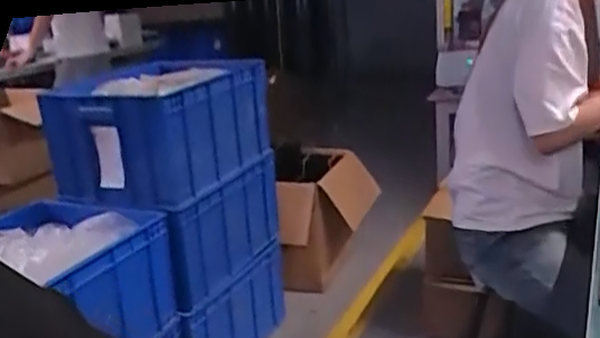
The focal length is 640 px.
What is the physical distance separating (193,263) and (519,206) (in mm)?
732

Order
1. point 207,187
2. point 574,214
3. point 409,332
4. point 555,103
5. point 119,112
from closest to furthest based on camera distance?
point 555,103 → point 574,214 → point 119,112 → point 207,187 → point 409,332

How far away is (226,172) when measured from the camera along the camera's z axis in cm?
161.1

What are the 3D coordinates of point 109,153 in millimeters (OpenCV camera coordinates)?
(-424, -34, 1429)

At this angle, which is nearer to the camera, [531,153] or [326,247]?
[531,153]

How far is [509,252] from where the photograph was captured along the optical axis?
118.8 centimetres

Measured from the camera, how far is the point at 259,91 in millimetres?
1701

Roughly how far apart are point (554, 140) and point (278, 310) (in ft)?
3.438

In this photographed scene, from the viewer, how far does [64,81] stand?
99.60 inches

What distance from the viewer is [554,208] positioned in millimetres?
1213

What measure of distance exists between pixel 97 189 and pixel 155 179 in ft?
0.511

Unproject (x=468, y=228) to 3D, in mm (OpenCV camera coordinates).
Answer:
(335, 119, 1279)

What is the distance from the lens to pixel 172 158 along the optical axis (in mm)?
1407

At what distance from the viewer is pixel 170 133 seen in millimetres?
1378

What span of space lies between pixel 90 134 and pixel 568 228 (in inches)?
39.97

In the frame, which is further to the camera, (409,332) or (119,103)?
(409,332)

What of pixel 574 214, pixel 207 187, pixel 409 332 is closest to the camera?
pixel 574 214

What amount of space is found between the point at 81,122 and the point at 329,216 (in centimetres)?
84.7

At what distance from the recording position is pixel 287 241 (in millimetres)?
2083

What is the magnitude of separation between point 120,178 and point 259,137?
1.255ft

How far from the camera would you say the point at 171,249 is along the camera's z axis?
4.794ft

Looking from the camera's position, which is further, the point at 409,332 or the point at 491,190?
the point at 409,332

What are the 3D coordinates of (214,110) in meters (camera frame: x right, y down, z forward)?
(-0.196, -0.135, 1.475)
